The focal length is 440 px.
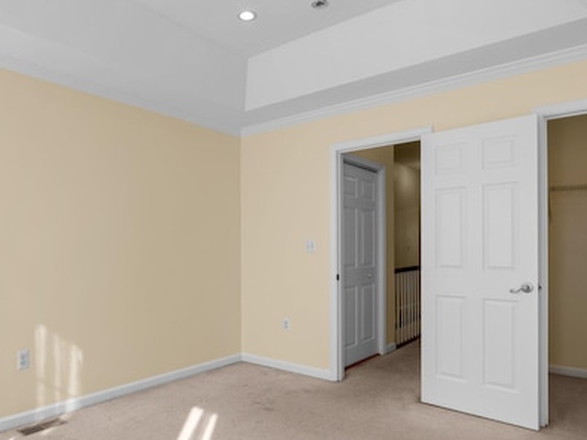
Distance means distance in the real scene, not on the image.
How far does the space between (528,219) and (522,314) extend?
64 cm

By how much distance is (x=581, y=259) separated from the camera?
4.46m

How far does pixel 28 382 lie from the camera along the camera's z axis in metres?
2.88

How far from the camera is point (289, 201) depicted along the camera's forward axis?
14.7 ft

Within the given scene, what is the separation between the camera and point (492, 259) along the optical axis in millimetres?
3278

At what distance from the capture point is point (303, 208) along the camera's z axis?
4.39 meters

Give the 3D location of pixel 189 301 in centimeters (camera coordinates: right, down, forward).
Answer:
(-101, 79, 414)

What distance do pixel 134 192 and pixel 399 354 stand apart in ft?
11.1

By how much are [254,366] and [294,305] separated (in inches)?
31.3

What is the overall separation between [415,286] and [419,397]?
8.49 ft

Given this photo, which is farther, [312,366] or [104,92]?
[312,366]

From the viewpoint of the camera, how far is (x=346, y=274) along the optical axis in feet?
14.7

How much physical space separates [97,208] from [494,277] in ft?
9.91

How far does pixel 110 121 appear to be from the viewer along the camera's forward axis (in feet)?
11.6

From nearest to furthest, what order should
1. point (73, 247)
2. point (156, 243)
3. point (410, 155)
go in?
point (73, 247) → point (156, 243) → point (410, 155)

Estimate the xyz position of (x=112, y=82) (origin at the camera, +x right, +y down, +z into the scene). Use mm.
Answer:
(-1418, -1065, 3382)

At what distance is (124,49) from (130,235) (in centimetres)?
145

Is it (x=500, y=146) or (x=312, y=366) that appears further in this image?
(x=312, y=366)

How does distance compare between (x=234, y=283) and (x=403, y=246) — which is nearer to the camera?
(x=234, y=283)

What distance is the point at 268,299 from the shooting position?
15.1 ft

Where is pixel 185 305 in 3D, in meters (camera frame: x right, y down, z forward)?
(-1.04, 0.82, 4.09)

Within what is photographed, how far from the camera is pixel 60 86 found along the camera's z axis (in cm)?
321

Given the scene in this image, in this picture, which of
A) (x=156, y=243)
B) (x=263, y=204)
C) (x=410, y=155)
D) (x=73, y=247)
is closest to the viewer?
(x=73, y=247)
